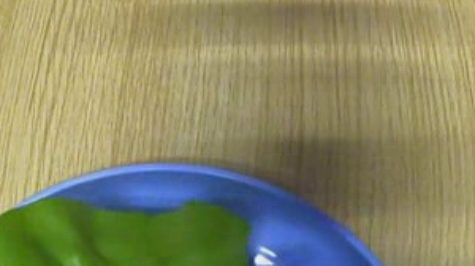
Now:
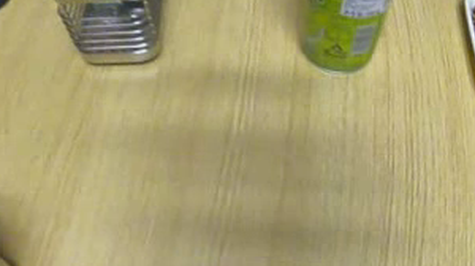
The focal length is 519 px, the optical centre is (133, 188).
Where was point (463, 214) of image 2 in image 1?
[420, 49]
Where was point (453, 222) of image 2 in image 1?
[406, 60]
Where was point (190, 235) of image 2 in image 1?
[7, 115]
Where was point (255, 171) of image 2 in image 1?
[95, 19]
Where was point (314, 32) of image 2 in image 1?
out of view
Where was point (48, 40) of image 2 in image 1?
out of view
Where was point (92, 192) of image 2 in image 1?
out of view
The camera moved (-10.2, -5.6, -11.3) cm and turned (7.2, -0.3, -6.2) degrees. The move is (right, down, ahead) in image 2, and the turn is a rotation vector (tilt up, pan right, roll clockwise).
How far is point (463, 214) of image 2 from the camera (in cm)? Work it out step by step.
Same point in image 1: (420, 49)
Lens distortion: too large to triangulate
Estimated depth ≈ 33.3 cm
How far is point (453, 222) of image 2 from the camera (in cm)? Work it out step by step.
Same point in image 1: (406, 60)
Lens distortion: too large to triangulate
Estimated depth ≈ 33.2 cm
